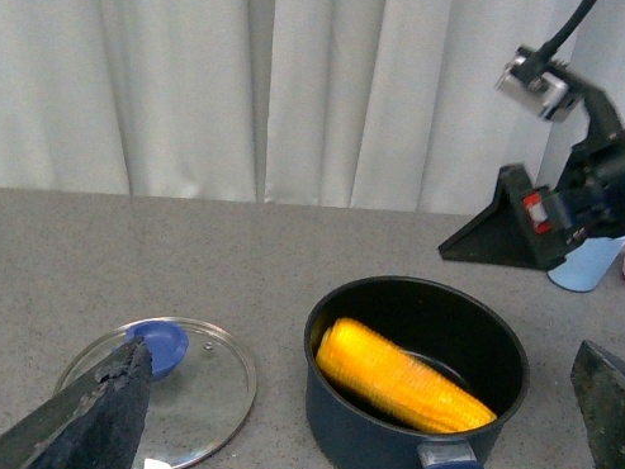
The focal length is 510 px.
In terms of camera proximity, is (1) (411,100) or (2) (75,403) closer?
(2) (75,403)

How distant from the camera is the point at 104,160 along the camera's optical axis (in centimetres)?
70.9

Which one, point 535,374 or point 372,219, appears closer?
point 535,374

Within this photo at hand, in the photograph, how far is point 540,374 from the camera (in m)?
0.479

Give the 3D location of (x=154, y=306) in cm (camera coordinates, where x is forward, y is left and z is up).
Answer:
(52.8, 16.7, -7.6)

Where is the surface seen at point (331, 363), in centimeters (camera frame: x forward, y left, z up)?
(38.9, -1.5, -10.0)

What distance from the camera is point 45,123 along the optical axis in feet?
2.241

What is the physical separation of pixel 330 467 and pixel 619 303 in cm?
41.6

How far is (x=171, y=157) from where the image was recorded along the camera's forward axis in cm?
71.5

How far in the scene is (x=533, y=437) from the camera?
0.413m

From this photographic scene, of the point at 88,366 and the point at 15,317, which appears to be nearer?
the point at 88,366

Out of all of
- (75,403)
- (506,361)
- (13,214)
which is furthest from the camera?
(13,214)

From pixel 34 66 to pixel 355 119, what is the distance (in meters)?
0.413

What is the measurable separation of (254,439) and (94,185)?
1.601 ft

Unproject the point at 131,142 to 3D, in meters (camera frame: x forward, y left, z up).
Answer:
(0.710, 0.252, 0.127)

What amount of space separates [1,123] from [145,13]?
25.7 centimetres

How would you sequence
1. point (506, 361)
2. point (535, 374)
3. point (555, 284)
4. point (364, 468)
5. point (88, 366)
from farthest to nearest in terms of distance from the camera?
point (555, 284), point (535, 374), point (88, 366), point (506, 361), point (364, 468)

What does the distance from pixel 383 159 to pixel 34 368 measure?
18.92 inches

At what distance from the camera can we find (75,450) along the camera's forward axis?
0.071 m

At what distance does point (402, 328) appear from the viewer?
46.8cm

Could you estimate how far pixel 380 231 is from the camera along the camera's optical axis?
2.266 ft

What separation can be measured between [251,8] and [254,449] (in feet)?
1.635

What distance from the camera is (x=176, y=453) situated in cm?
37.6
